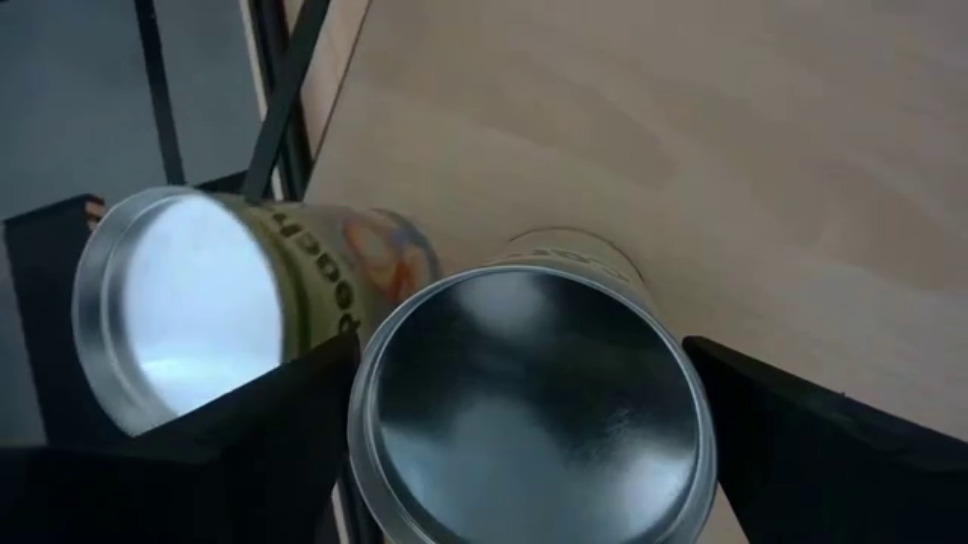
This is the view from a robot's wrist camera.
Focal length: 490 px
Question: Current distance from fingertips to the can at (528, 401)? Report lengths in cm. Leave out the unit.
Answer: 1.7

